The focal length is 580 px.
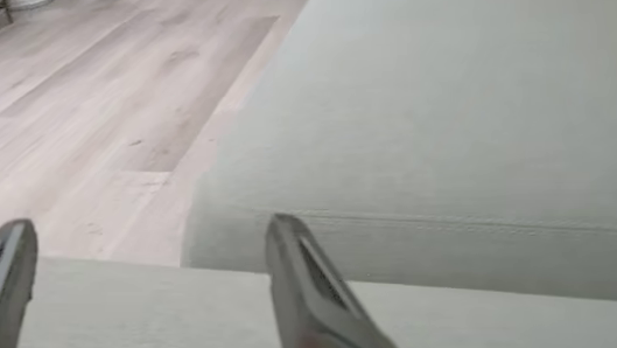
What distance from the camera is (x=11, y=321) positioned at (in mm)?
81

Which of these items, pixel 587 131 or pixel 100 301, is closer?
pixel 100 301

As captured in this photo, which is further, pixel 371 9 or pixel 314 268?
pixel 371 9

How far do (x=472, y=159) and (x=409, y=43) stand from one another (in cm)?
24.7

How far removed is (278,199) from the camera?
0.495 metres

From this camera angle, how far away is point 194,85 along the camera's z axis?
5.502 feet

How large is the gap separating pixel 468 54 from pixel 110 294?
0.467 meters

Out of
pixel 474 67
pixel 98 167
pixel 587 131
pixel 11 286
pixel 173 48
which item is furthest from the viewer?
pixel 173 48

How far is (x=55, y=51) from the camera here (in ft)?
7.083

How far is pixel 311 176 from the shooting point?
50.5 centimetres

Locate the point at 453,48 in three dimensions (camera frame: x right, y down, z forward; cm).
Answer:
(14.6, -13.2, 67.5)

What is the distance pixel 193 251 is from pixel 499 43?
0.389m

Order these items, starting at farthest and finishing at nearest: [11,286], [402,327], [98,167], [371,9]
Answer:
[98,167] → [371,9] → [402,327] → [11,286]

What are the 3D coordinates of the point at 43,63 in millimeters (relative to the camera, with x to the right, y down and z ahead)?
(-984, -427, 2025)

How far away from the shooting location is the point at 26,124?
1.520m

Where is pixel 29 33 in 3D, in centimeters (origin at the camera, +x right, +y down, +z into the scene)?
(-128.1, -67.3, 249.0)

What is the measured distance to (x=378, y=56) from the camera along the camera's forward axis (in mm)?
680

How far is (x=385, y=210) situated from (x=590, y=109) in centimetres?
19.3

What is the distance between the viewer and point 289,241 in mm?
105

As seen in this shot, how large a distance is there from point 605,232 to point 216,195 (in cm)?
28.5

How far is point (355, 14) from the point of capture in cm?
85.4

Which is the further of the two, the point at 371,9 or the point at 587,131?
the point at 371,9

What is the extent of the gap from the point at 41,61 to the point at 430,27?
1767 millimetres
